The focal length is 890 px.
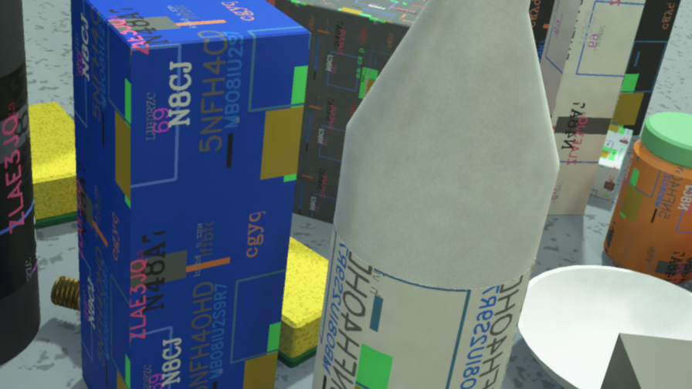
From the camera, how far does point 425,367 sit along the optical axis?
31.6 centimetres

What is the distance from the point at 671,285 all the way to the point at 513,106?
0.312 m

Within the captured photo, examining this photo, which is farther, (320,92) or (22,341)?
(320,92)

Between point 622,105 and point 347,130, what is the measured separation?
0.549 meters

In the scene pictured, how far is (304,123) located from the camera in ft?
1.942

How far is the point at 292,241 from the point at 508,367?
0.481 feet

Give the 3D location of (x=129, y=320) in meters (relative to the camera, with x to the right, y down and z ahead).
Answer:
(-0.089, 0.052, 0.365)

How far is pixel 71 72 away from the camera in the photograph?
2.607ft

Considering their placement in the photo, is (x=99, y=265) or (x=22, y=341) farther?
(x=22, y=341)

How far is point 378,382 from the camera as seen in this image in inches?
12.77

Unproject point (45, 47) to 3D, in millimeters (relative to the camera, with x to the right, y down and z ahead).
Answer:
(-283, -138, 839)

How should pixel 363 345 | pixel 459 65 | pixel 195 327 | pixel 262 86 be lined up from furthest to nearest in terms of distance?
pixel 195 327 → pixel 262 86 → pixel 363 345 → pixel 459 65

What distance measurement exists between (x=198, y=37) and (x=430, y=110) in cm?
9.4

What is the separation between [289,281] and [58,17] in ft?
1.773

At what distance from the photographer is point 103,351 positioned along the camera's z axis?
0.410 metres

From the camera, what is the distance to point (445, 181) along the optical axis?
282mm

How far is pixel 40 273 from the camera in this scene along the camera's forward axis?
0.530 meters

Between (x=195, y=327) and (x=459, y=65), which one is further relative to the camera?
(x=195, y=327)

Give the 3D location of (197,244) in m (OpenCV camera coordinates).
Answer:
(-0.060, 0.020, 0.363)

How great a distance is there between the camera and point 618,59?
61.3 centimetres

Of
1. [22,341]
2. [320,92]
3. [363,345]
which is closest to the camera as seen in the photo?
[363,345]

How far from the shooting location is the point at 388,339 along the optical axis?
1.032ft

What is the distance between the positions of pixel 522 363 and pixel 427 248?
9.56 inches
